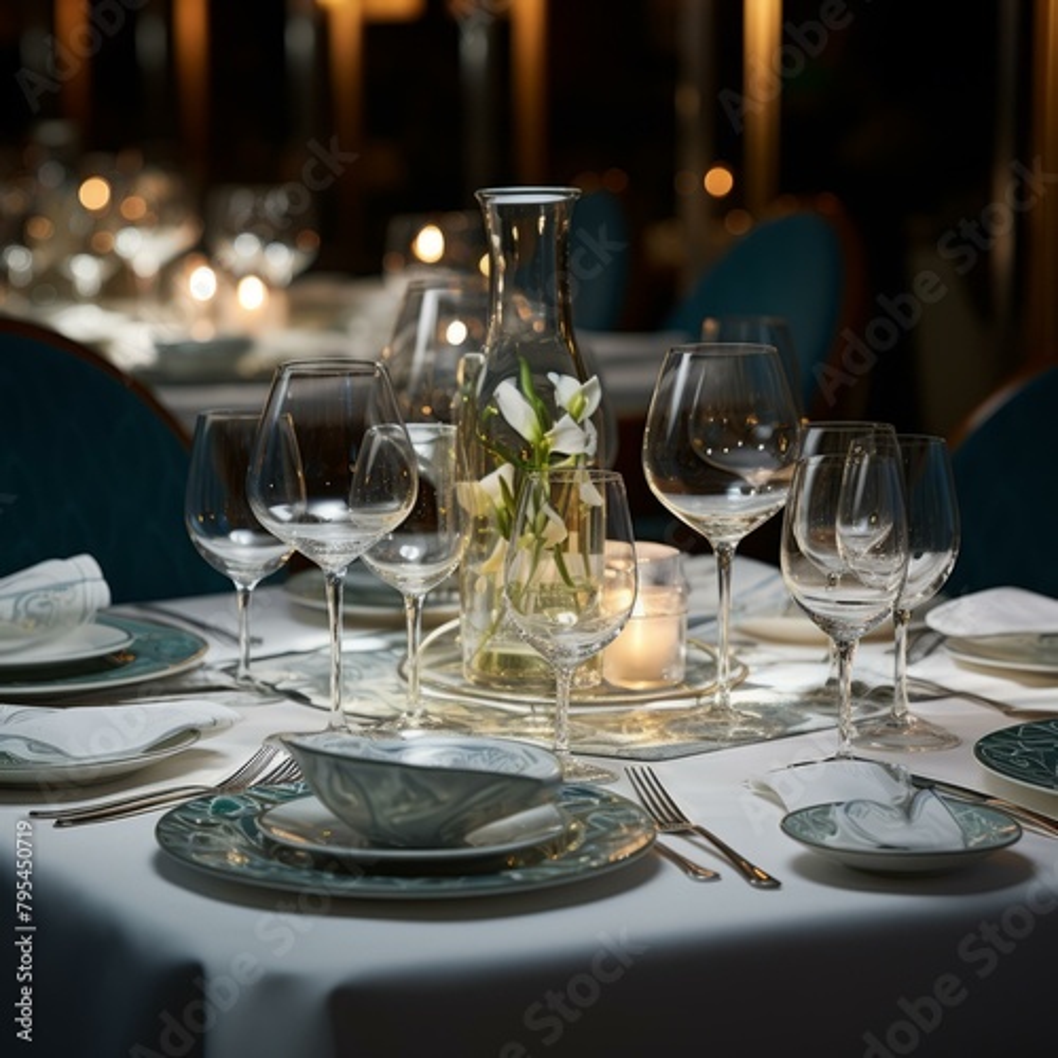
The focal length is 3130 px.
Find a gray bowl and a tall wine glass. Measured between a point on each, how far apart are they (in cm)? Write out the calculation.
Gray bowl: pixel (424, 783), depth ≈ 152.5 cm
Tall wine glass: pixel (720, 470), depth ≈ 188.1 cm
Gap in the image plane ≈ 23.0 cm
Depth gap = 188.1 - 152.5 = 35.6 cm
Straight-line distance = √(gap in the image plane² + depth gap²) = √(23.0² + 35.6²) = 42.4 cm
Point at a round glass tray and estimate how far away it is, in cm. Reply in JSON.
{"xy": [580, 701], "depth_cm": 187.8}
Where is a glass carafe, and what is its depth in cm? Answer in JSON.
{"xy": [519, 411], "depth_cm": 186.1}
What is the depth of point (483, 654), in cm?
193.6
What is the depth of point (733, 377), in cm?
188.3
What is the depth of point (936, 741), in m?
1.802
